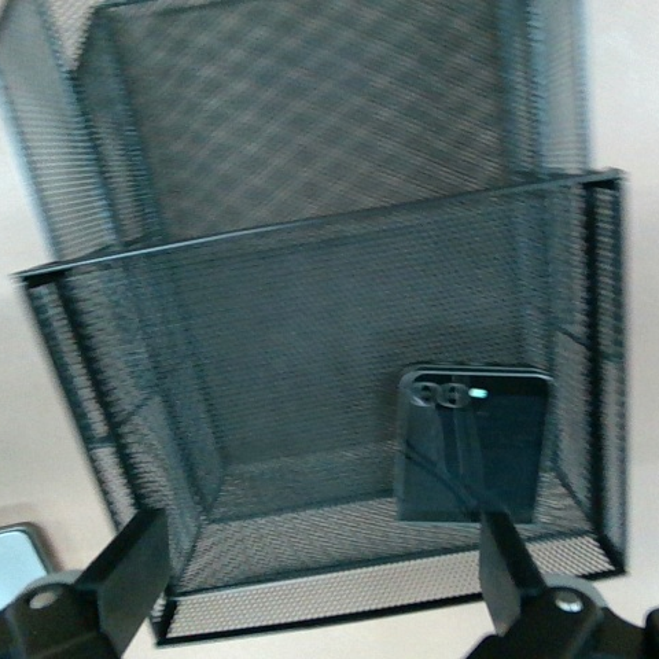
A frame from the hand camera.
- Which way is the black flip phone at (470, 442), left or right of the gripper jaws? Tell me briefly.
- Right.
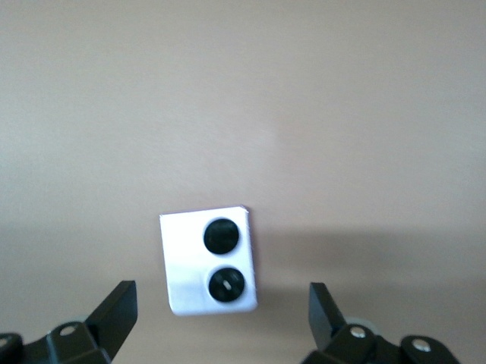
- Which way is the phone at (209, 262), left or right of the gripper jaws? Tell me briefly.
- Left.
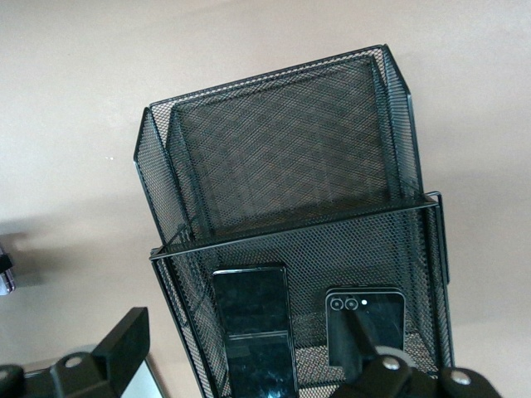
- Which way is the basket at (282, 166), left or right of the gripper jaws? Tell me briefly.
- Right.
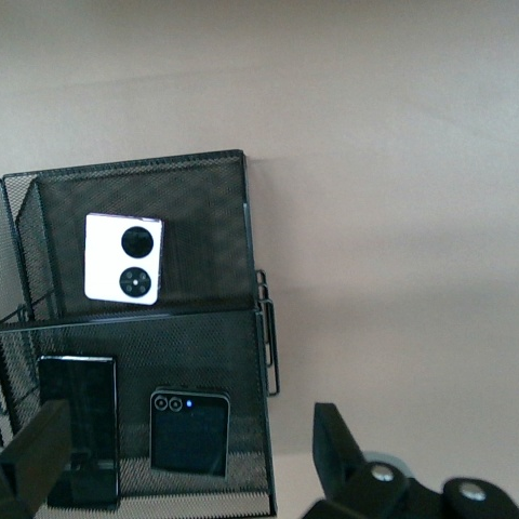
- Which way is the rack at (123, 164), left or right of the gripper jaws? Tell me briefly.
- Left.
